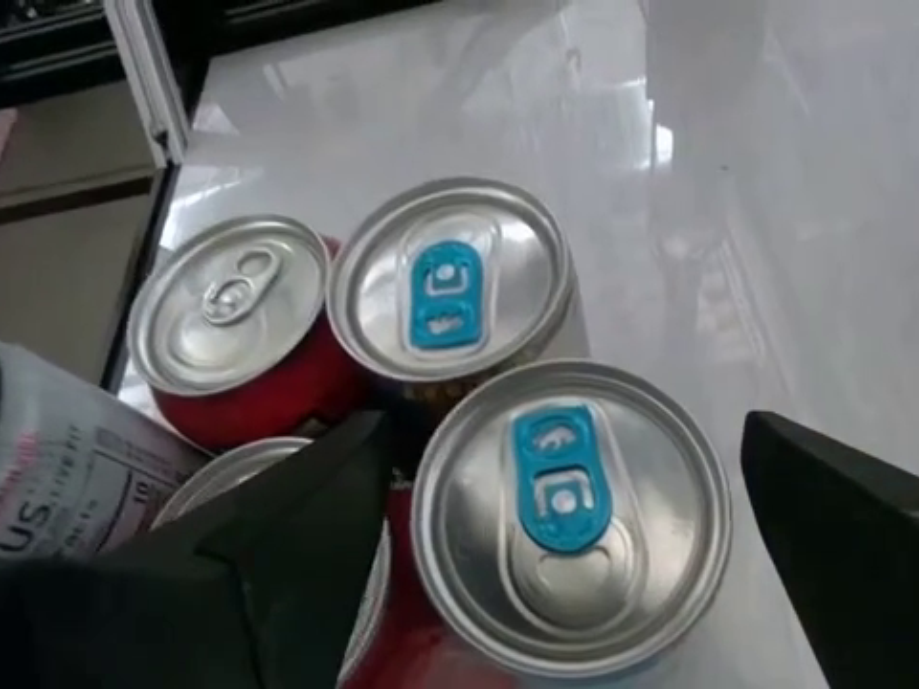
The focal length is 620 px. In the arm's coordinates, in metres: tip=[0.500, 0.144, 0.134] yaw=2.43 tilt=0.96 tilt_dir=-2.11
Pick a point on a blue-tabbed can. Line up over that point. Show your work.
Blue-tabbed can: at (565, 508)
Where the gripper would land: (568, 448)
Offset right in the picture ≈ 0.000 m
Offset up in the picture ≈ -0.012 m
Picture right, in the arm's axes = (cos(yaw), sin(yaw)) = (cos(2.43), sin(2.43)) = (-0.757, 0.653)
Picture up, in the arm's axes = (-sin(yaw), cos(yaw)) = (-0.653, -0.757)
Move = offset right * picture right + offset up * picture up = 0.000 * (-0.757, 0.653) + (-0.012) * (-0.653, -0.757) = (0.008, 0.009) m
New position = tip + move = (0.500, 0.144) + (0.008, 0.009) = (0.508, 0.153) m
Length of the move = sqrt(0.008^2 + 0.009^2) = 0.012 m
Lined up to begin with (within 0.02 m)? 0.012 < 0.02, so yes
